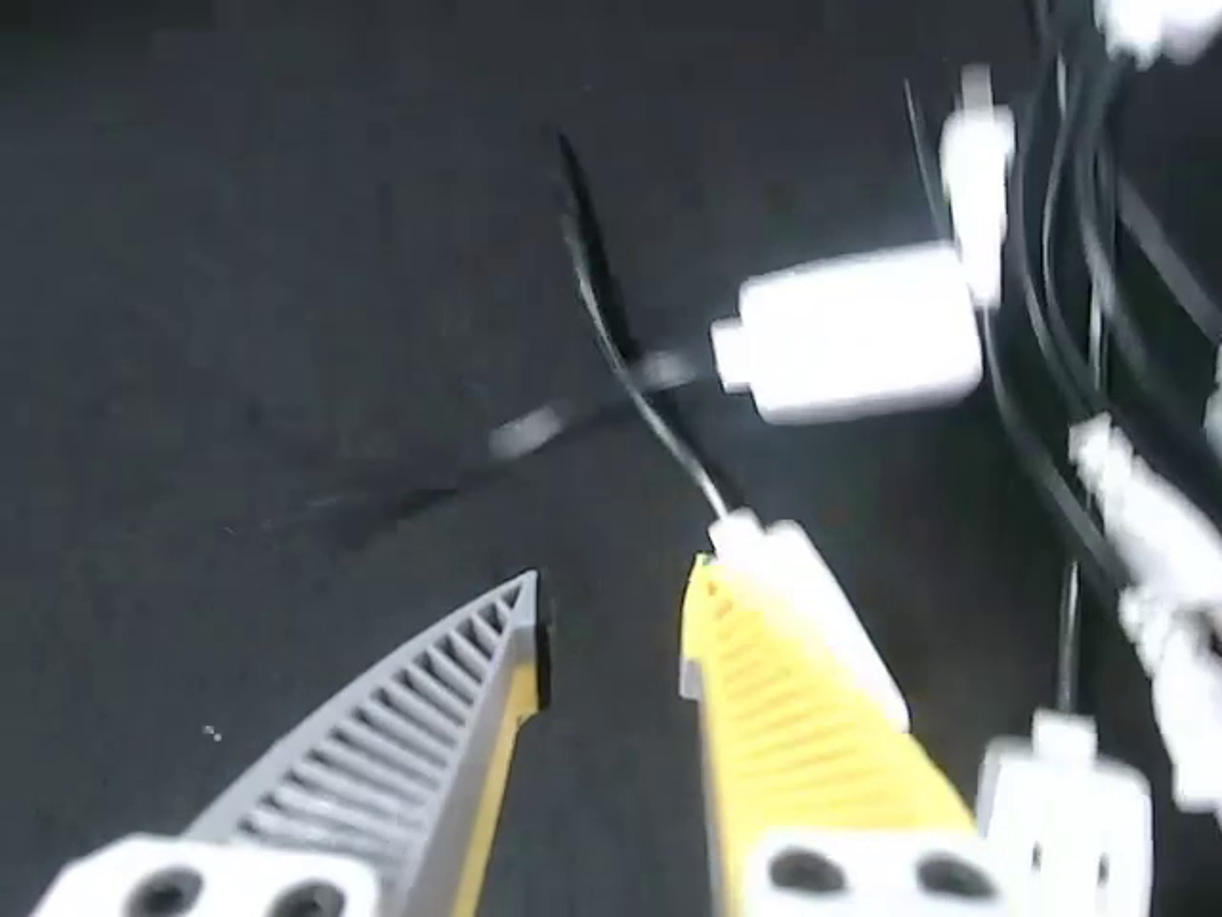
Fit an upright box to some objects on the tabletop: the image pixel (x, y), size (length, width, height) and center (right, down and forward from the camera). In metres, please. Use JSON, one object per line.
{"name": "white plastic adapter", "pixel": [894, 329], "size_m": [0.054, 0.035, 0.021], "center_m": [0.050, -0.028, 0.195]}

